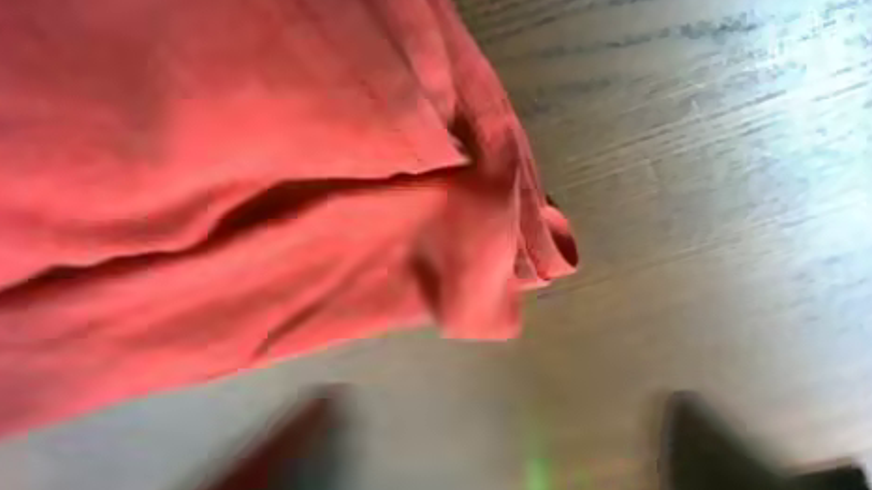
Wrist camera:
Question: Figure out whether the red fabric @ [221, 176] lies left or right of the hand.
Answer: left

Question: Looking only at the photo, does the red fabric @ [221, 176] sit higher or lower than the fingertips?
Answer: higher

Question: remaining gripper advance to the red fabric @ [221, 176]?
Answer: approximately 1.9 in

